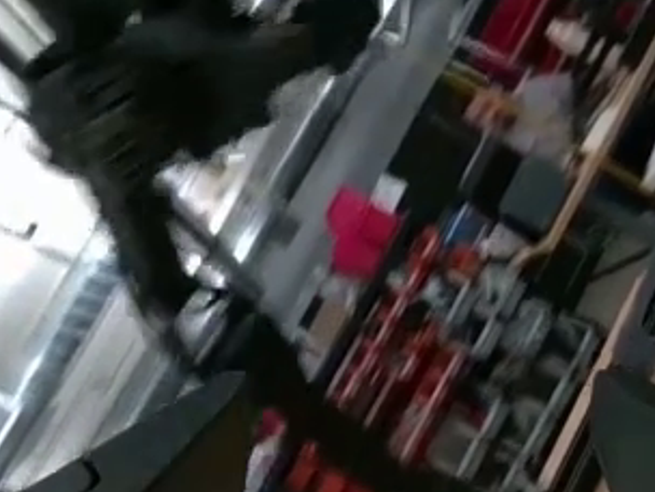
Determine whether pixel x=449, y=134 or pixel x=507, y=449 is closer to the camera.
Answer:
Pixel x=507, y=449.
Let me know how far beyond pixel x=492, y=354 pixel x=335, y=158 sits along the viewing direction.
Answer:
2.67 metres.
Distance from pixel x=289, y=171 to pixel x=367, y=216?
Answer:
2.59 metres.
